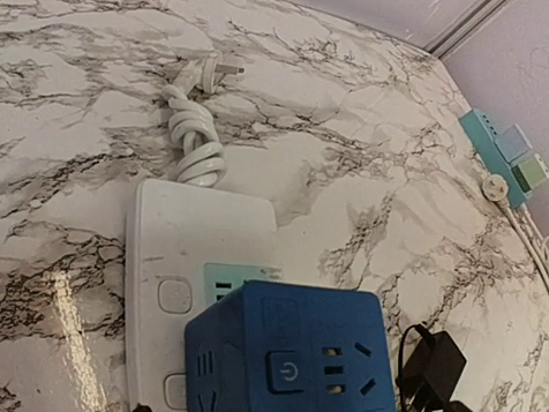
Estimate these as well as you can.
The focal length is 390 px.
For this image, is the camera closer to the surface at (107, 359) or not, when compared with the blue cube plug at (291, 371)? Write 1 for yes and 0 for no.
0

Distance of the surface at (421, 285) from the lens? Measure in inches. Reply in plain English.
That's 11.9 in.

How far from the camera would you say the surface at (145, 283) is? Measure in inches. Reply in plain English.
6.3 in, roughly.

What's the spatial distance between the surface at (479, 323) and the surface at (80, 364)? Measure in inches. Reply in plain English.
They're about 13.1 in apart.

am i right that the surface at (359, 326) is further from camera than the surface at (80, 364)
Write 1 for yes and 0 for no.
0

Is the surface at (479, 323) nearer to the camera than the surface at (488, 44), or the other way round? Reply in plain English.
The surface at (479, 323) sits closer.

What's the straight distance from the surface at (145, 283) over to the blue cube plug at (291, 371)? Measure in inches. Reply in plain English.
Close to 3.2 in.

